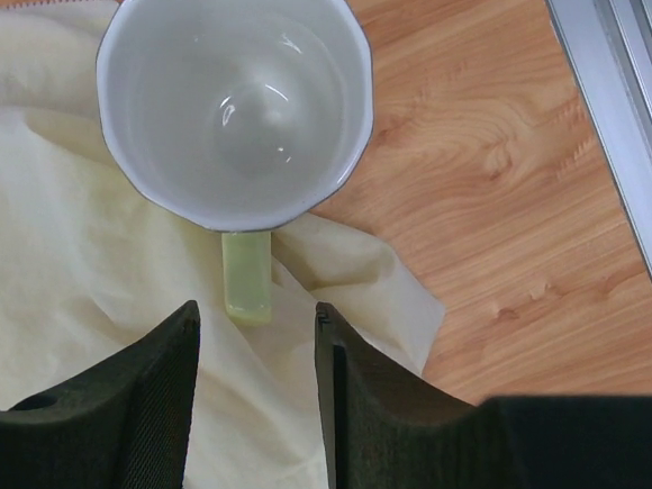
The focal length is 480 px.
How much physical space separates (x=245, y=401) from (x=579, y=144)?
8.70 inches

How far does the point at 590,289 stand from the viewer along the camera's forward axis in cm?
27.9

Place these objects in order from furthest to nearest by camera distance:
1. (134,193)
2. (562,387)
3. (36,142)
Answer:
(562,387)
(134,193)
(36,142)

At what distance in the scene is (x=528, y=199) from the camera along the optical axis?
0.887ft

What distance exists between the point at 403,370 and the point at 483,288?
0.628 feet

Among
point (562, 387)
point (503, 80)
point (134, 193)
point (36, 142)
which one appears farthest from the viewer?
point (562, 387)

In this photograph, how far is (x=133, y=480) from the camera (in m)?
0.073

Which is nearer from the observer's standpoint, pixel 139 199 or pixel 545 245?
pixel 139 199

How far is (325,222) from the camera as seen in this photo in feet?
0.792

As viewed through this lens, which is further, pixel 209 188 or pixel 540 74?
pixel 540 74

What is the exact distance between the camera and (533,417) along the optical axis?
1.38 inches

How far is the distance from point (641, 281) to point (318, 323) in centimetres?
23.2

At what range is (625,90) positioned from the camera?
0.952 ft

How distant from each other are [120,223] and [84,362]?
0.054m

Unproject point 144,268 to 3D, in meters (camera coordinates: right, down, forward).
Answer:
(-0.066, 0.009, 0.169)

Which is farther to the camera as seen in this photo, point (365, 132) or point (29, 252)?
point (29, 252)

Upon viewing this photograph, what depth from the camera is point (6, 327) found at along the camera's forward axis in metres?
0.171

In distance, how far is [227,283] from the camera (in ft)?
0.526

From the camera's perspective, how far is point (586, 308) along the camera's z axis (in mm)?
280

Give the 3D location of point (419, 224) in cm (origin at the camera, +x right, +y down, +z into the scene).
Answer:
(5.0, -1.1, 26.7)

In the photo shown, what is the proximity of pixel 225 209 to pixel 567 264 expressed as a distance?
0.679 feet

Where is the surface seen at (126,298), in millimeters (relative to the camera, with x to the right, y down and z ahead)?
(-73, 20, 170)

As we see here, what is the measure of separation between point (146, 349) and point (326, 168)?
8.2cm
